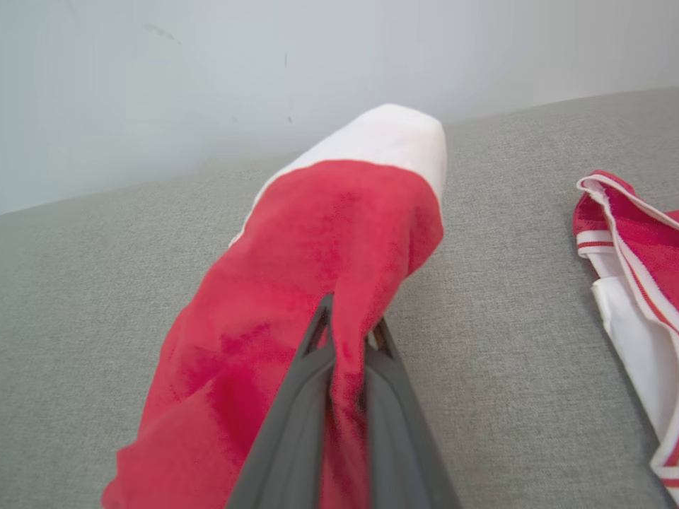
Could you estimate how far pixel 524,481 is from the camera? 14 cm
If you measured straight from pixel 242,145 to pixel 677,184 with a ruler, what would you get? 57 cm
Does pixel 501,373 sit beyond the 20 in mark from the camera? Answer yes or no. no
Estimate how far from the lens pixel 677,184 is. 21 cm
